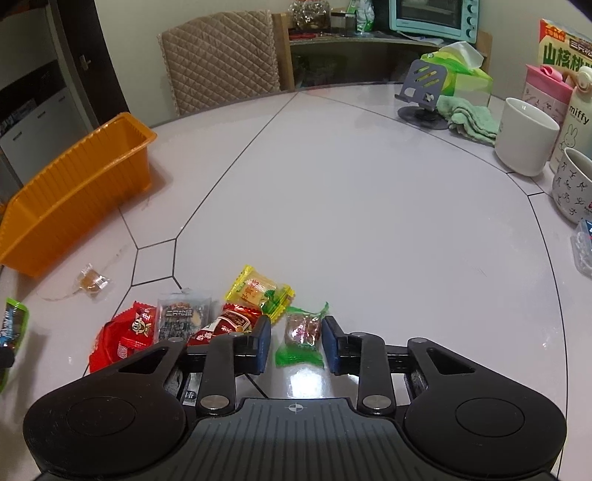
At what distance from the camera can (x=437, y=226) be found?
22.6 cm

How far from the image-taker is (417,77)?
311mm

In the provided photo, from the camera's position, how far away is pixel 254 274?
19.7 cm

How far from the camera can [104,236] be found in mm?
267

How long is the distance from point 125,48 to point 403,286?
1.425m

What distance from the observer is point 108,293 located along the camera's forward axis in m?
0.216

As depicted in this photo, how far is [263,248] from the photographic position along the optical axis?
230 millimetres

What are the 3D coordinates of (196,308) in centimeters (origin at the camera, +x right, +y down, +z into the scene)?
(-6.5, 3.5, 17.3)

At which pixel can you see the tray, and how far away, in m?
(74, 192), 0.219 m

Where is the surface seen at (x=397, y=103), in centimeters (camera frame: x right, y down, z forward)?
(17.9, -26.6, 40.8)

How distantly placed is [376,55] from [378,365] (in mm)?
1460

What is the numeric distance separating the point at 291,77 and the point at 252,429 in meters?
0.981

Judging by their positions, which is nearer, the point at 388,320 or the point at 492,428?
the point at 492,428

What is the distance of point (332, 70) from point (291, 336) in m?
1.327

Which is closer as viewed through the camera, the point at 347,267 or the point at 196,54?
the point at 347,267

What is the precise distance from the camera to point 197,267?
0.224 metres

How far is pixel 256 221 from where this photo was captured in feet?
0.824

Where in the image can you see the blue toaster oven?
(433, 14)

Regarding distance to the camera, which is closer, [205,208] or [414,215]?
[414,215]
